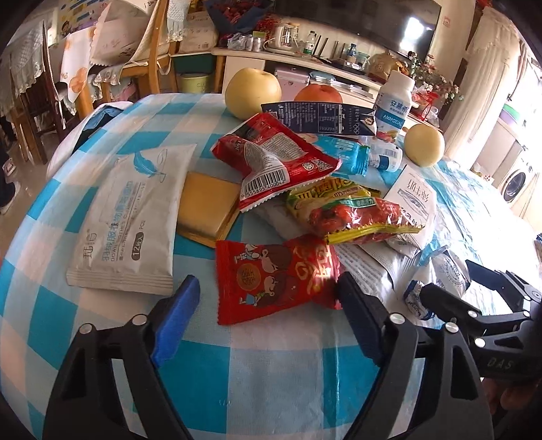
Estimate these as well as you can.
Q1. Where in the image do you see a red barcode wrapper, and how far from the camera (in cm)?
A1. [275, 159], 13.9 cm

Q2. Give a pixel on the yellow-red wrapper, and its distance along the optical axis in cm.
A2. [350, 210], 10.6 cm

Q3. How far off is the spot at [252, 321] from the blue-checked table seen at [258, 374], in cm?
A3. They're about 3.4 cm apart.

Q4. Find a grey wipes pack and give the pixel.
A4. [134, 217]

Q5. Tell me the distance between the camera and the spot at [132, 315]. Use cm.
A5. I'd estimate 10.0 cm.

